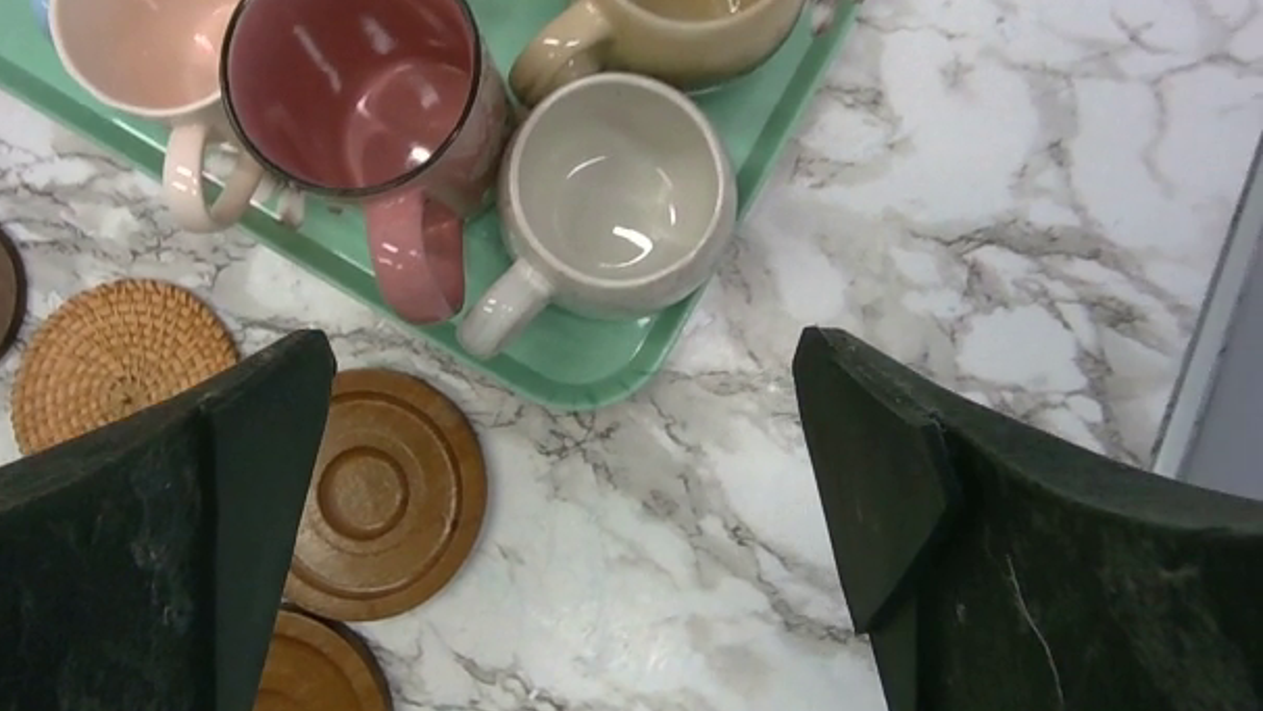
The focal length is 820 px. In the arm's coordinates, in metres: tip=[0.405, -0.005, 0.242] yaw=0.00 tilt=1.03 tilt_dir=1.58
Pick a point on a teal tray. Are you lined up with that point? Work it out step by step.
Teal tray: pixel (576, 363)
Where the gripper would land if lowered straight down: (591, 355)
Error right in the picture: about -0.007 m
Error up in the picture: about -0.004 m
Picture right, in the arm's axes = (cos(yaw), sin(yaw)) = (cos(0.00), sin(0.00)) = (1.000, 0.000)
Picture up, in the arm's axes = (-sin(yaw), cos(yaw)) = (0.000, 1.000)
Move = error right * picture right + error up * picture up = -0.007 * (1.000, 0.000) + (-0.004) * (0.000, 1.000) = (-0.007, -0.004) m
Goal = tip + move = (0.405, -0.005) + (-0.007, -0.004) = (0.398, -0.009) m
Length of the move = sqrt((-0.007)^2 + (-0.004)^2) = 0.008 m
Lined up (within 0.02 m)? 0.008 < 0.02, so yes
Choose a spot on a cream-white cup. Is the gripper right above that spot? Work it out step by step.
Cream-white cup: pixel (617, 180)
Where the gripper would land if lowered straight down: (591, 355)
Error right in the picture: about 0.013 m
Error up in the picture: about 0.078 m
Picture right, in the arm's axes = (cos(yaw), sin(yaw)) = (cos(0.00), sin(0.00)) = (1.000, 0.000)
Picture up, in the arm's axes = (-sin(yaw), cos(yaw)) = (0.000, 1.000)
Move = error right * picture right + error up * picture up = 0.013 * (1.000, 0.000) + 0.078 * (0.000, 1.000) = (0.013, 0.078) m
Goal = tip + move = (0.405, -0.005) + (0.013, 0.078) = (0.418, 0.073) m
Length of the move = sqrt(0.013^2 + 0.078^2) = 0.079 m
Lined up (within 0.02 m)? 0.079 >= 0.02, so no
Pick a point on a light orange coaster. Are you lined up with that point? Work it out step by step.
Light orange coaster: pixel (130, 342)
Where the gripper would land if lowered straight down: (591, 355)
Error right in the picture: about -0.213 m
Error up in the picture: about 0.008 m
Picture right, in the arm's axes = (cos(yaw), sin(yaw)) = (cos(0.00), sin(0.00)) = (1.000, 0.000)
Picture up, in the arm's axes = (-sin(yaw), cos(yaw)) = (0.000, 1.000)
Move = error right * picture right + error up * picture up = -0.213 * (1.000, 0.000) + 0.008 * (0.000, 1.000) = (-0.213, 0.008) m
Goal = tip + move = (0.405, -0.005) + (-0.213, 0.008) = (0.192, 0.003) m
Length of the move = sqrt((-0.213)^2 + 0.008^2) = 0.213 m
Lined up (within 0.02 m)? 0.213 >= 0.02, so no
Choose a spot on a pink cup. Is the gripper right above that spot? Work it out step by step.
Pink cup: pixel (361, 86)
Where the gripper would land if lowered straight down: (591, 355)
Error right in the picture: about -0.101 m
Error up in the picture: about 0.119 m
Picture right, in the arm's axes = (cos(yaw), sin(yaw)) = (cos(0.00), sin(0.00)) = (1.000, 0.000)
Picture up, in the arm's axes = (-sin(yaw), cos(yaw)) = (0.000, 1.000)
Move = error right * picture right + error up * picture up = -0.101 * (1.000, 0.000) + 0.119 * (0.000, 1.000) = (-0.101, 0.119) m
Goal = tip + move = (0.405, -0.005) + (-0.101, 0.119) = (0.304, 0.114) m
Length of the move = sqrt((-0.101)^2 + 0.119^2) = 0.156 m
Lined up (within 0.02 m)? 0.156 >= 0.02, so no
